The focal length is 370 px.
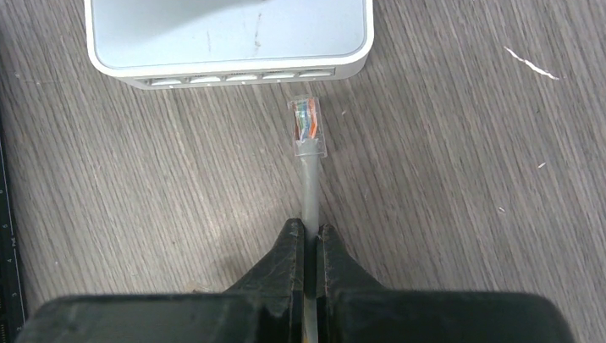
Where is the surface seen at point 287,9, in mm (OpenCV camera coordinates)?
(-5, -57, 132)

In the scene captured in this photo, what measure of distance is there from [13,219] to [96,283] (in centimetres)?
4.5

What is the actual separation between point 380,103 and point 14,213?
0.535 ft

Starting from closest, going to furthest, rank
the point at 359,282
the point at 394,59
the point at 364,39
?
the point at 359,282 < the point at 364,39 < the point at 394,59

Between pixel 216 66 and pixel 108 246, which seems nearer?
pixel 216 66

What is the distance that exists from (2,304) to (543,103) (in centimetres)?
23.6

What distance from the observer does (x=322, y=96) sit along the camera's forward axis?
15.4 cm

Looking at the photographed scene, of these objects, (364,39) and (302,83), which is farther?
(302,83)

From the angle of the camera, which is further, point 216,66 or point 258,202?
point 258,202

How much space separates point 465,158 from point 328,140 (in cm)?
5.8

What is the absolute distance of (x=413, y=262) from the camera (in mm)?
151

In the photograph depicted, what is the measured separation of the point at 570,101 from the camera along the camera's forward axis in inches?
5.80

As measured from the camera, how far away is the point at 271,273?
0.291 ft

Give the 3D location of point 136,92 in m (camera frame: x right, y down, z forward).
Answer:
(-0.070, -0.033, 0.158)

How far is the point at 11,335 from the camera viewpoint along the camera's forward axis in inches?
5.95

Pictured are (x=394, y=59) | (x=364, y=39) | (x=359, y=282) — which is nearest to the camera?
(x=359, y=282)

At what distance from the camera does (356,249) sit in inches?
6.00

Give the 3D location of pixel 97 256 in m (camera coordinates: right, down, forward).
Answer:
(-0.088, 0.037, 0.159)

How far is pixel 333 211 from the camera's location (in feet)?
0.50

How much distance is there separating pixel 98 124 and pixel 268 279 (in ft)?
0.38

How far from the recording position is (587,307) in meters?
0.15

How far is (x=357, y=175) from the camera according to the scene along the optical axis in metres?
0.15

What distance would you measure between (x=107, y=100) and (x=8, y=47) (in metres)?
0.05
